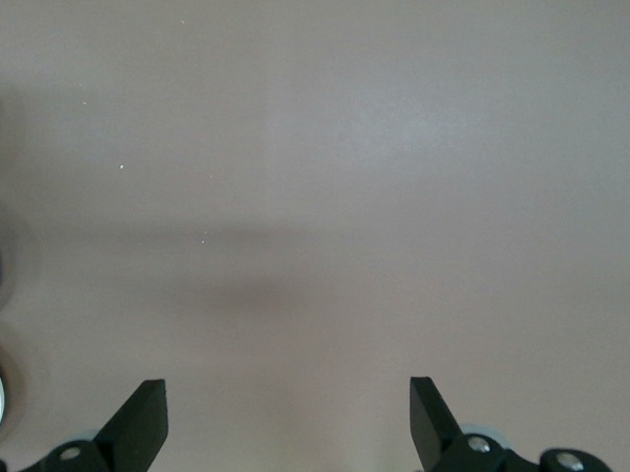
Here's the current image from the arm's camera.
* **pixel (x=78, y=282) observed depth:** 63.1 cm.
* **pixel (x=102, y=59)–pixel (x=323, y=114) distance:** 32.0 cm.
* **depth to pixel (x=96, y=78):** 58.0 cm.
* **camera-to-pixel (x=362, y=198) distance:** 59.7 cm.
